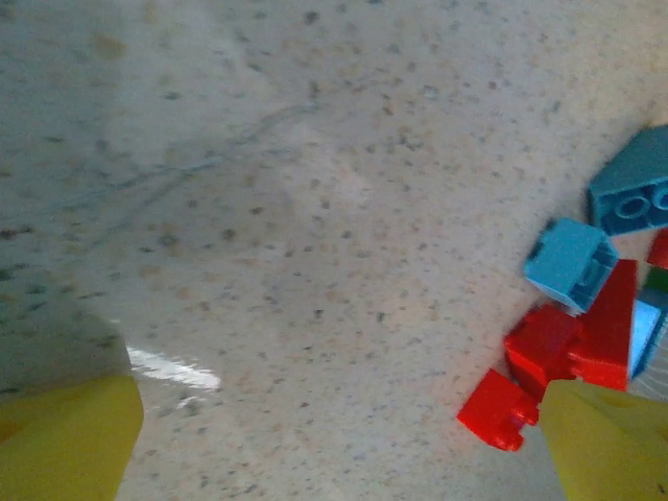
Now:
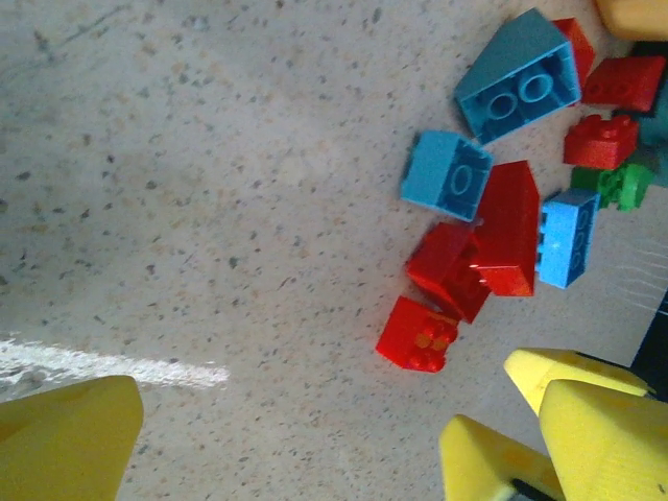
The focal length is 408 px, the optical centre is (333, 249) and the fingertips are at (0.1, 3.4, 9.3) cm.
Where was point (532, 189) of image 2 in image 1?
[634, 288]
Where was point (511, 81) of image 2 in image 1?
[649, 187]
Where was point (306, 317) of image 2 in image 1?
[415, 378]
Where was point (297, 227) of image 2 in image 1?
[439, 291]
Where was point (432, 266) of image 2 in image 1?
[534, 348]
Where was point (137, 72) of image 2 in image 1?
[371, 129]
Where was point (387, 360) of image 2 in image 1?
[462, 429]
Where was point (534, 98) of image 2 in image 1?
[665, 207]
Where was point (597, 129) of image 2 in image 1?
out of view
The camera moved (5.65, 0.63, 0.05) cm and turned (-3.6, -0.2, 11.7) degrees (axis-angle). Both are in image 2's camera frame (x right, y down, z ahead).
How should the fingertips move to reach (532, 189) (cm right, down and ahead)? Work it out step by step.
Match in image 1: (634, 288)
Lens distortion: small
Corrected for the turn = (634, 288) rotated by (3.6, 0.2, -11.7) degrees = (635, 200)
Disparity in x = 635 - 532 = 103 px
Pixels from centre = 635 - 333 = 302 px
Depth = (focal length × move right - pixels from centre × move ahead) / disparity = (408 × 5.65 - 302 × 0.05) / 103 = (2305.2 - 15.1) / 103 = 2290.1 / 103 = 22.2 cm
Right of the camera = (x - centre x) × depth / focal length = (532 - 333) × 22.2 / 408 = 10.8 cm
Down from the camera = (y - centre y) × depth / focal length = (189 - 249) × 22.2 / 408 = -3.3 cm
Offset = (right, down, depth) - fingertips = (10.8, -3.3, 22.2) - (0.1, 3.4, 9.3) = (10.7, -6.7, 12.9) cm
Between the fingers? no
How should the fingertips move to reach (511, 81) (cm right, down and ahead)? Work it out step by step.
Match in image 1: (649, 187)
Lens distortion: small
Corrected for the turn = (649, 187) rotated by (3.6, 0.2, -11.7) degrees = (634, 96)
Disparity in x = 634 - 511 = 123 px
Pixels from centre = 634 - 333 = 301 px
Depth = (focal length × move right - pixels from centre × move ahead) / disparity = (408 × 5.65 - 301 × 0.05) / 123 = (2305.2 - 15.05) / 123 = 2290.15 / 123 = 18.6 cm
Right of the camera ≈ 8.2 cm
Down from the camera ≈ -7.8 cm
Offset = (right, down, depth) - fingertips = (8.2, -7.8, 18.6) - (0.1, 3.4, 9.3) = (8.1, -11.2, 9.3) cm
Between the fingers? no
